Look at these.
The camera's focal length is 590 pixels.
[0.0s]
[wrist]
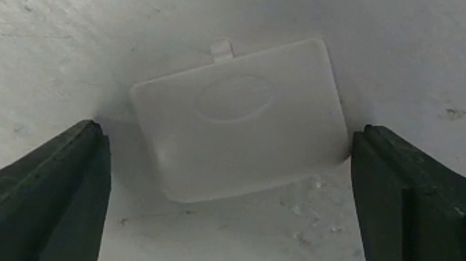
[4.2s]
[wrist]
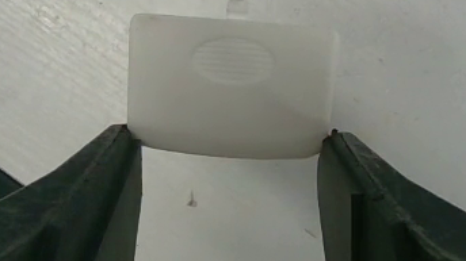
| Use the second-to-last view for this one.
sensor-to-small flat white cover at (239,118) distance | 149 millimeters |
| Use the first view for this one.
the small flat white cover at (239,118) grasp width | 51 millimeters |
